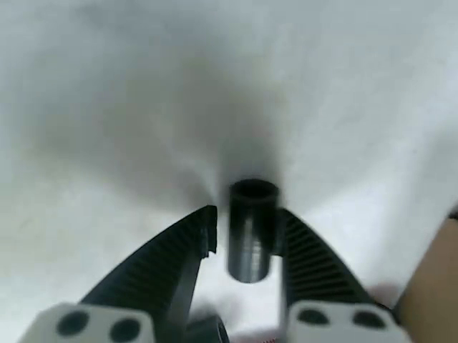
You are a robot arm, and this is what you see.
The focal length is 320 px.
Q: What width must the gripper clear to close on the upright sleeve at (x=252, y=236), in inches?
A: 0.7
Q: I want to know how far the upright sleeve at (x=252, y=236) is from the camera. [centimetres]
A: 11.4
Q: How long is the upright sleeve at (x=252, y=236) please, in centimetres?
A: 3.9
